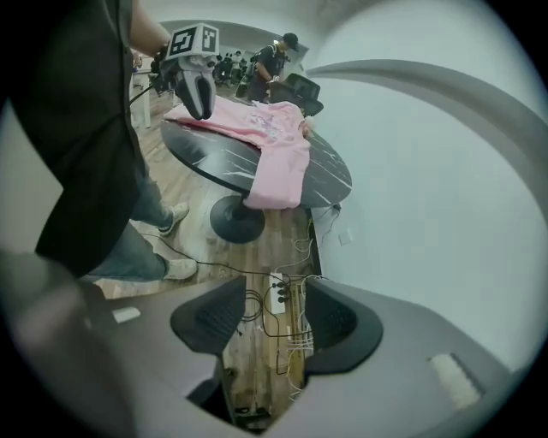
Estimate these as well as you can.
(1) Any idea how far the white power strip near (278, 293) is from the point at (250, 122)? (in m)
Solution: I'd say 0.845m.
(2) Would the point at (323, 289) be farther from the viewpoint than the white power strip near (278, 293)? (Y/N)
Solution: N.
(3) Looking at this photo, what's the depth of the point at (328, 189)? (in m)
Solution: 0.353m, roughly.
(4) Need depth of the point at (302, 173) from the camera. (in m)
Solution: I'd say 0.329m.
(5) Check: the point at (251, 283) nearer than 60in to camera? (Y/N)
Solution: Y.
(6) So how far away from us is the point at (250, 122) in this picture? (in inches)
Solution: 15.9in, roughly.
